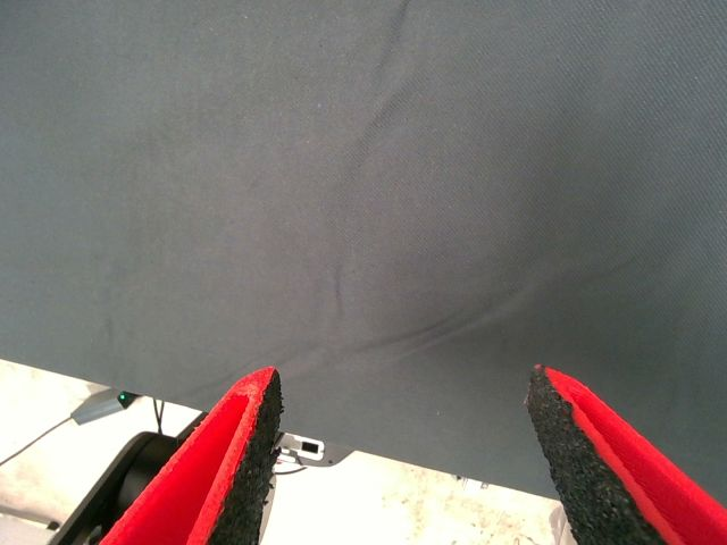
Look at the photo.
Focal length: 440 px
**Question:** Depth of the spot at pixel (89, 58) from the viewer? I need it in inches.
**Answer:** 7.1

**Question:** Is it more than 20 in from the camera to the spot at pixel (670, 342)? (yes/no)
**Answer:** no

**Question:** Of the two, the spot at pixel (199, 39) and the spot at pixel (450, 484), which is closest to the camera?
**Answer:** spot at pixel (199, 39)

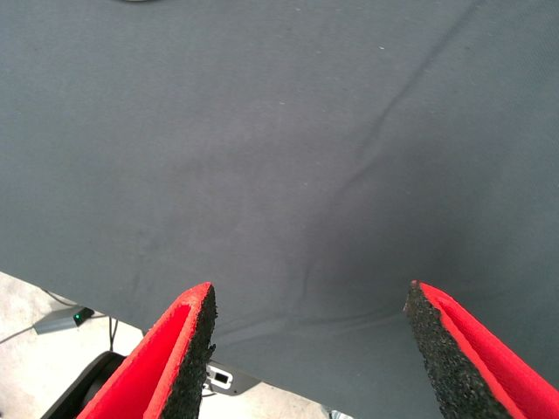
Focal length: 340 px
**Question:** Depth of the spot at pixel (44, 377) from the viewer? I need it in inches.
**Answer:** 55.9

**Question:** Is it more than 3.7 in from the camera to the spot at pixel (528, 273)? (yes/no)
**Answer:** yes

